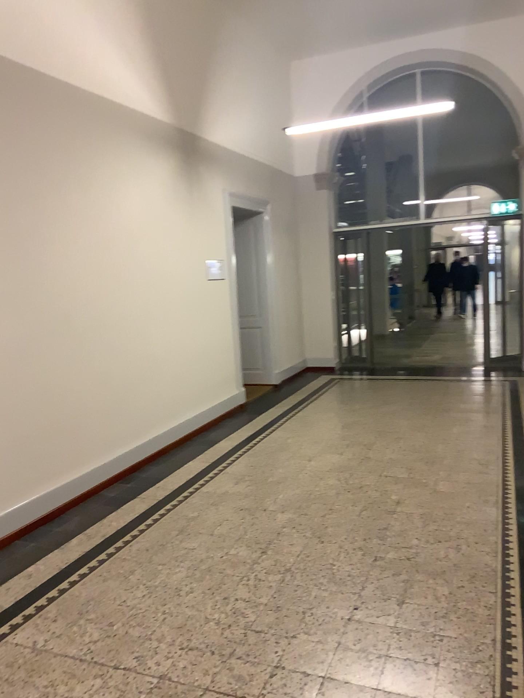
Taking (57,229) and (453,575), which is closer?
(453,575)

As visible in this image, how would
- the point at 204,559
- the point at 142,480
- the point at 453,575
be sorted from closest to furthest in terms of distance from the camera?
the point at 453,575 < the point at 204,559 < the point at 142,480

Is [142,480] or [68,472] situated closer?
[68,472]

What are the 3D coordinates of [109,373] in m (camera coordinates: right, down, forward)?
(-1.18, 0.25, 4.51)

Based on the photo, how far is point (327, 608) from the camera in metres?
2.64

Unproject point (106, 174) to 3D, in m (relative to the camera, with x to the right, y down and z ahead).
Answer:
(-1.20, -1.30, 4.52)

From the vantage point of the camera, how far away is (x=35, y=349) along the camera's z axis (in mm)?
3793

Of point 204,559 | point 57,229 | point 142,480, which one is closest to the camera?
point 204,559

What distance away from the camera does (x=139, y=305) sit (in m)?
4.88

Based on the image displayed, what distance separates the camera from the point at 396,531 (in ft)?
11.0

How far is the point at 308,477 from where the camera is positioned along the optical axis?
432 cm

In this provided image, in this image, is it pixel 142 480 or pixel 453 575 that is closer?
pixel 453 575

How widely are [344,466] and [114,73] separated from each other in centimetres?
361

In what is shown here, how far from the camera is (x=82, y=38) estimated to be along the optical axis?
14.0 ft

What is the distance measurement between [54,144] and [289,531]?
3.00 meters

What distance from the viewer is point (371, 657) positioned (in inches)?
90.2

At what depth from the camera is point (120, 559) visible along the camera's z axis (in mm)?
3213

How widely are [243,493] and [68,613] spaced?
5.18 ft

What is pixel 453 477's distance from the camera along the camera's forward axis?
13.5 feet

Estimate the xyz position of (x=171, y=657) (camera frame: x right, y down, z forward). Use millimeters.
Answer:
(-363, 1291, 2365)

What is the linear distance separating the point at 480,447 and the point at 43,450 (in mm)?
3323

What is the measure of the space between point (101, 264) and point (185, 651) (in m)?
2.92

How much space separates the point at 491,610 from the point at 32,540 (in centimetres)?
256
